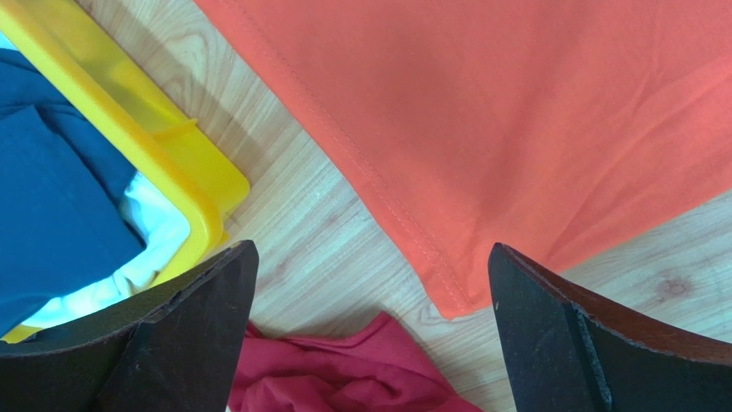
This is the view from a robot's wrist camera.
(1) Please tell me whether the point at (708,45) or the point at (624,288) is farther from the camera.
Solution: The point at (624,288).
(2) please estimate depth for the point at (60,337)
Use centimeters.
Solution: 7.2 centimeters.
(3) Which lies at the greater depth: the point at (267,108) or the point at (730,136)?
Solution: The point at (267,108).
